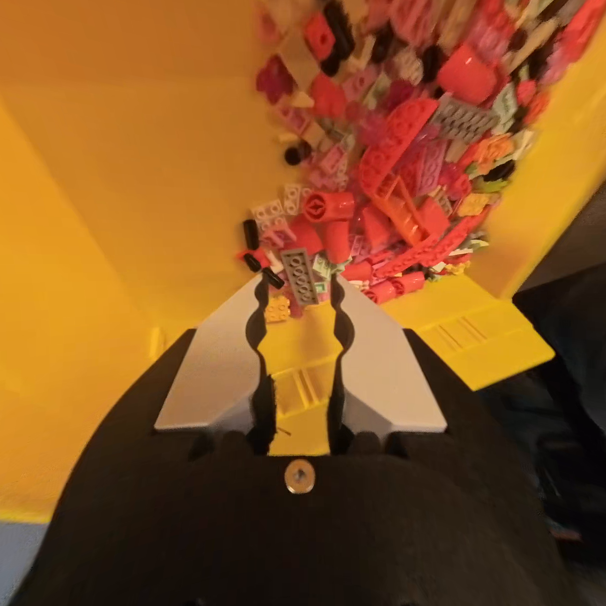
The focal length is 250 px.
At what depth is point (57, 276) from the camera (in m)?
0.09

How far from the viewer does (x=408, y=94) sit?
0.12 m

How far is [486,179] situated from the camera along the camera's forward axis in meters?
0.18

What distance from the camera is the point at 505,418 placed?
65.89 inches

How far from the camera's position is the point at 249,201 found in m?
0.13

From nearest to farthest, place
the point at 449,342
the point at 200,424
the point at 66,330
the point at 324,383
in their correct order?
the point at 200,424
the point at 66,330
the point at 324,383
the point at 449,342

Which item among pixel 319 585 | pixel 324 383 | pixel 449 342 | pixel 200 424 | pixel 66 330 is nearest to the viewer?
pixel 319 585

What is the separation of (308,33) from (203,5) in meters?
0.04

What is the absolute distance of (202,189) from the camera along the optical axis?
0.12 metres

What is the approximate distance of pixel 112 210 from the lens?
11.5cm

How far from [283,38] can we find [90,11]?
0.200 feet

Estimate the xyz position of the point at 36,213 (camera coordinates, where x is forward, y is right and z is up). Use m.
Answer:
(0.090, -0.094, 0.032)

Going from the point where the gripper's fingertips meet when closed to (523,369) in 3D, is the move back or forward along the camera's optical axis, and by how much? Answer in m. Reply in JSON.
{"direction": "forward", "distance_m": 0.026}

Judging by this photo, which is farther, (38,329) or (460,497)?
(38,329)

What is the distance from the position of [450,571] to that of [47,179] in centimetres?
16.2

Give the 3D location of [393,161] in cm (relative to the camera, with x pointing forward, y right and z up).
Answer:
(12.7, 4.5, 7.1)

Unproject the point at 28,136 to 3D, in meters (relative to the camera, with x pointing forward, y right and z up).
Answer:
(0.091, -0.098, 0.060)

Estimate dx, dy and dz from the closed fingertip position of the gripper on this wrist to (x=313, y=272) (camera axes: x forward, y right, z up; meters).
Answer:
(0.020, 0.007, 0.006)

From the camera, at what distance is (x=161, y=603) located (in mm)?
36

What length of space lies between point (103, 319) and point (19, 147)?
68 millimetres

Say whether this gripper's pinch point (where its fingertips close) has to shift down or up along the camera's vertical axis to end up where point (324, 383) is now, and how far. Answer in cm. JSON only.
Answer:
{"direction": "down", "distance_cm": 6.7}

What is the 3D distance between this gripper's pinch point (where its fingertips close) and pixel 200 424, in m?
0.10

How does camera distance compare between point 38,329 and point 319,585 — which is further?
point 38,329

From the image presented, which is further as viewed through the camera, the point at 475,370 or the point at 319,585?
the point at 475,370

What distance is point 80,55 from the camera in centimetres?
8.3

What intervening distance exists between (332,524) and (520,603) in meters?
0.03

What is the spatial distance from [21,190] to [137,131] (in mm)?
44
